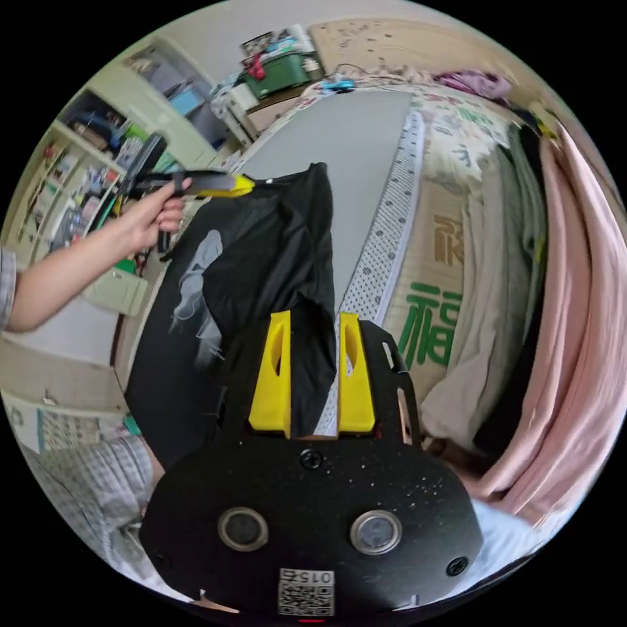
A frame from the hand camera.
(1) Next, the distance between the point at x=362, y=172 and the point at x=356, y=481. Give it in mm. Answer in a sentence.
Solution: The 3D distance between the point at x=362, y=172 and the point at x=356, y=481 comes to 409 mm.
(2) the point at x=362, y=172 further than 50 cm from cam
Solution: nope
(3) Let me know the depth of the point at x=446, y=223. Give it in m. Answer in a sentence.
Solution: The camera sees the point at x=446, y=223 at a depth of 0.208 m.
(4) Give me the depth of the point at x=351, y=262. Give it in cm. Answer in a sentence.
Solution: From where the picture was taken, the point at x=351, y=262 is about 23.8 cm away.
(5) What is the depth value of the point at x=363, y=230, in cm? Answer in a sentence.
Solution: Seen from the camera, the point at x=363, y=230 lies at a depth of 24.3 cm.
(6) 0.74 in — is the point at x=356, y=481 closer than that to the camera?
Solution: nope
